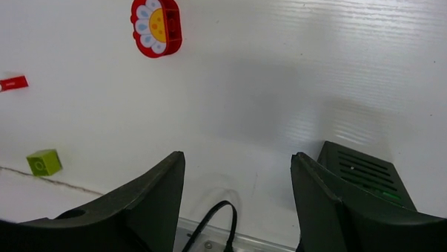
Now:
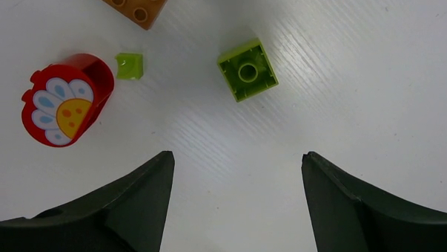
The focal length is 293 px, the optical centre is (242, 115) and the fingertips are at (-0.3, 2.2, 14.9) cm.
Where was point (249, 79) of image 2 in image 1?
out of view
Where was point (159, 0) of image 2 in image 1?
out of view
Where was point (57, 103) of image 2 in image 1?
[147, 23]
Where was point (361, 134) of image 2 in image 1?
out of view
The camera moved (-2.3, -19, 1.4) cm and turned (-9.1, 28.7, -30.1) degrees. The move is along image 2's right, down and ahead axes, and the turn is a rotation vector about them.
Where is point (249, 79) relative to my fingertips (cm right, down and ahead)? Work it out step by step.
Match in image 1: out of view, so can't triangulate
Estimated depth ~ 19.8 cm
Right of the camera = (x - centre x) * depth / focal length = (249 - 242) * 19.8 / 293 = 0.5 cm
Down from the camera = (y - centre y) * depth / focal length = (79 - 115) * 19.8 / 293 = -2.4 cm
Offset = (right, down, depth) - fingertips = (0.5, -2.4, 19.8) - (-0.3, 2.2, 14.9) = (0.8, -4.6, 4.9) cm
Between the fingers? no
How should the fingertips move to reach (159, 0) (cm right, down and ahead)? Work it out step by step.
Match in image 1: out of view, so can't triangulate
Estimated depth ~ 18.6 cm
Right of the camera ~ -5.4 cm
Down from the camera ~ -7.4 cm
Offset = (right, down, depth) - fingertips = (-5.4, -7.4, 18.6) - (-0.3, 2.2, 14.9) = (-5.1, -9.6, 3.7) cm
Between the fingers? no
